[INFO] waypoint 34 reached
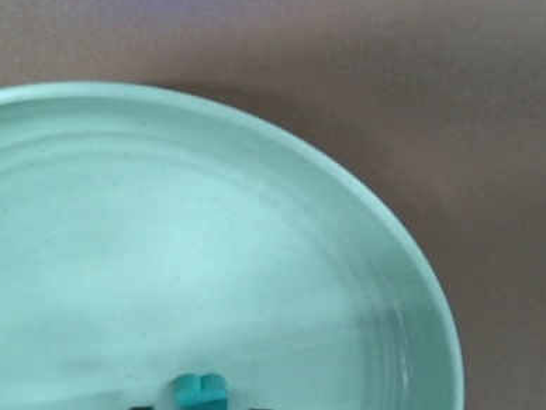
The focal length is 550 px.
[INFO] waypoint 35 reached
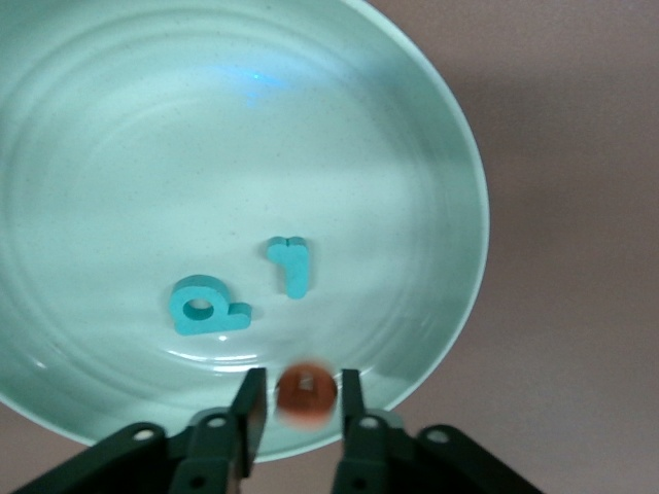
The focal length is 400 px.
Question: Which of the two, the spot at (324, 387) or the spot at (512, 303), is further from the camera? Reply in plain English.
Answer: It would be the spot at (512, 303).

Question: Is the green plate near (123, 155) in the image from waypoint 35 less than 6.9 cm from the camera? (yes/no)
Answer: no

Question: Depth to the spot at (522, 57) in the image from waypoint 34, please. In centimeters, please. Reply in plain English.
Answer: Depth: 15.4 cm.

